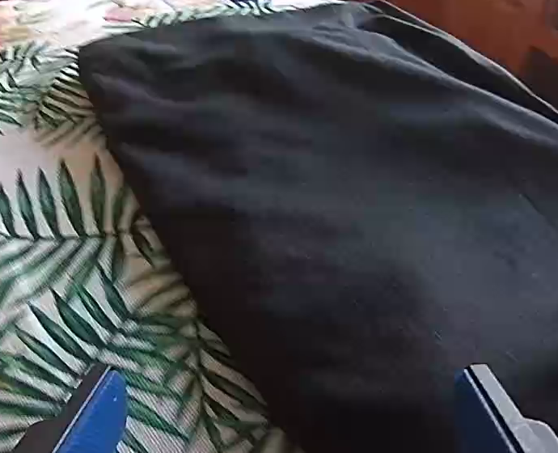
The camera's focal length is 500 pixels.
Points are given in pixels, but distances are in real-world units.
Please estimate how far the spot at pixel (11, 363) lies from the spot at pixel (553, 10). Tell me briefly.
Estimated: 131.1cm.
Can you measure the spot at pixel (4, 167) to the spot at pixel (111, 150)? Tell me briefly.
About 5.7cm, straight-line.
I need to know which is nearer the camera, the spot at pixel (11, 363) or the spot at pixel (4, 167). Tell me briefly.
The spot at pixel (11, 363) is closer.
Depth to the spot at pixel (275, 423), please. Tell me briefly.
It's about 15.2cm away.
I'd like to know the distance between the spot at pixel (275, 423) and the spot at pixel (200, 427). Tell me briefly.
That's roughly 2.4cm.
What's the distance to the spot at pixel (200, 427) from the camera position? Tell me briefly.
Depth: 14.8cm.
